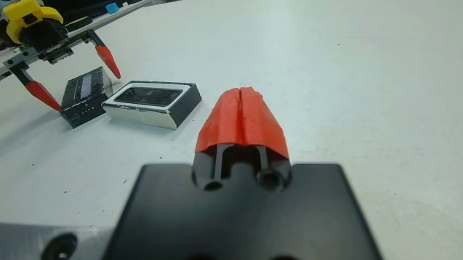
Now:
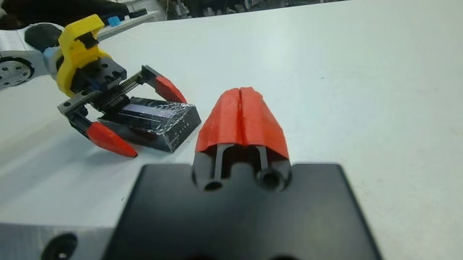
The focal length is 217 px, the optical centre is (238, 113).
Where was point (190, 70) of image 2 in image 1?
[189, 48]
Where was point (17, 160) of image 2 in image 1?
[15, 148]
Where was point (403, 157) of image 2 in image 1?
out of view
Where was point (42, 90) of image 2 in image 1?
[41, 79]
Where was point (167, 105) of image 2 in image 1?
moved
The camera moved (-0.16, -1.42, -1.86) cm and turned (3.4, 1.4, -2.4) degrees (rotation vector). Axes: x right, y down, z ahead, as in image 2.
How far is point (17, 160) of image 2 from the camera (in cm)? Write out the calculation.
Same point in image 1: (15, 148)
Lens distortion: too large to triangulate
Depth ≈ 27.2 cm
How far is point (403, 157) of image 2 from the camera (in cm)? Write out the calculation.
Same point in image 1: out of view, so can't triangulate
Depth ≈ 15.4 cm
